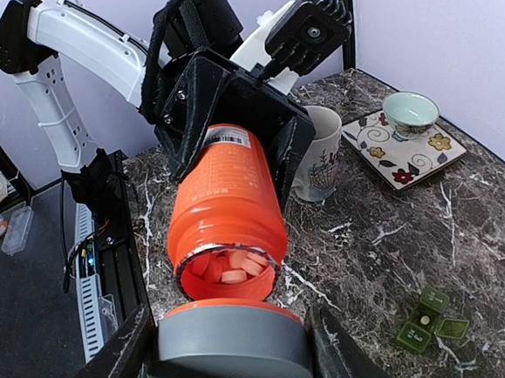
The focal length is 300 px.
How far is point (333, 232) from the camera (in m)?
0.439
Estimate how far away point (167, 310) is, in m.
0.400
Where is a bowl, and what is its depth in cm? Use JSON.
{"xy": [412, 113], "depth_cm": 52.7}
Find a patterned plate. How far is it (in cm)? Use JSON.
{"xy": [394, 156], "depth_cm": 50.4}
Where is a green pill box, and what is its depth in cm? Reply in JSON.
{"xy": [429, 317], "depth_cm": 28.8}
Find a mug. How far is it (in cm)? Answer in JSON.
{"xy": [317, 165], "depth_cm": 42.5}
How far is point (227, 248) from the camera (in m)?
0.107
